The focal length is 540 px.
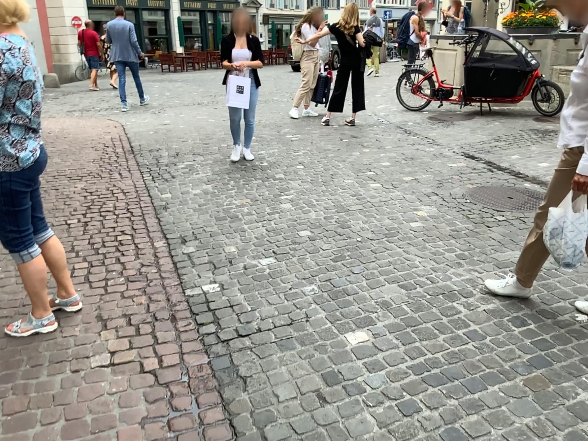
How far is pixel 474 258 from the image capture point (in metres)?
3.32

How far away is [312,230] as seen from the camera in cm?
389

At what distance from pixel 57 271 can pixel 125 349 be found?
1.76 ft

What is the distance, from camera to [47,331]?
2657mm

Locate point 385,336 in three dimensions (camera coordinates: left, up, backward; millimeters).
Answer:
(-439, -556, -2562)

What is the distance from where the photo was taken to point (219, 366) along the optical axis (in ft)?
8.01

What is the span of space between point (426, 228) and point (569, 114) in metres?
1.54

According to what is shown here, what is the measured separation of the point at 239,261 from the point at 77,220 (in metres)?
1.66

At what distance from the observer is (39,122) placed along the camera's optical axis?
2.47m

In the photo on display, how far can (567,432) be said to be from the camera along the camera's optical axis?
1.92 metres

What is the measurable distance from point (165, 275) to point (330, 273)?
1.02 m

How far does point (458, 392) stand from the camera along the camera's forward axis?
2158 millimetres

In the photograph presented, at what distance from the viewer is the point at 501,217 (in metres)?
4.02

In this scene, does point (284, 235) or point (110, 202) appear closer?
point (284, 235)

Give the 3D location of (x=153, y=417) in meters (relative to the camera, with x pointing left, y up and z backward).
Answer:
(0.56, -0.78, -2.13)

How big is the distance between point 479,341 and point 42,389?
76.6 inches

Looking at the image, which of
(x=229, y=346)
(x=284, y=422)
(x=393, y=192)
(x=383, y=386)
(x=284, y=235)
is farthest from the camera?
(x=393, y=192)

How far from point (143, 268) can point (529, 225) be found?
2.71 m

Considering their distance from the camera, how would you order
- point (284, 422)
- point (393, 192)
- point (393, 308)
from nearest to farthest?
point (284, 422)
point (393, 308)
point (393, 192)

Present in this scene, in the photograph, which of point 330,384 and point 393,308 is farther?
point 393,308

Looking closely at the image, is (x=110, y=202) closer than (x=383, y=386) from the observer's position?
No

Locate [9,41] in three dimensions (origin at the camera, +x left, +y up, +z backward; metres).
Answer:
(1.19, 0.75, -2.26)

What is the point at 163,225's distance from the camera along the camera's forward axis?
4.19m
